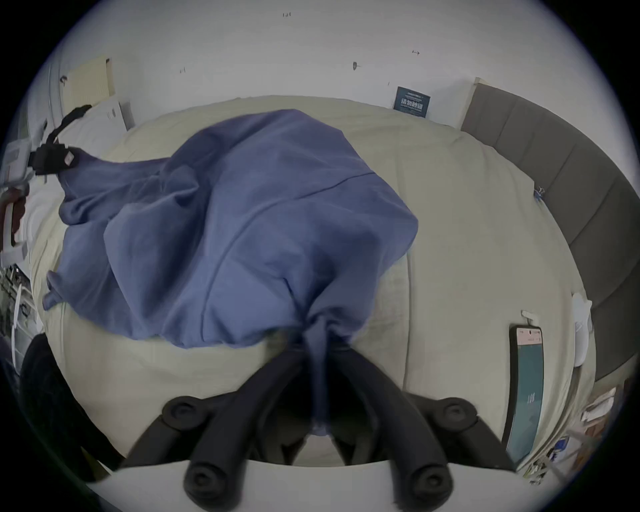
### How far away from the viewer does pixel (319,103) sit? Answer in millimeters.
around 512 mm

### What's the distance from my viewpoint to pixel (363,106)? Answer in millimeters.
around 559 mm

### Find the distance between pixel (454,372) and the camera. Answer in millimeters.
around 102 mm

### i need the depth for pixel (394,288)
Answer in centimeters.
around 14.0 cm

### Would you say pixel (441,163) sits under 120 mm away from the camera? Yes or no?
no

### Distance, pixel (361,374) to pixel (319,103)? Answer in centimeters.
around 72.4 cm

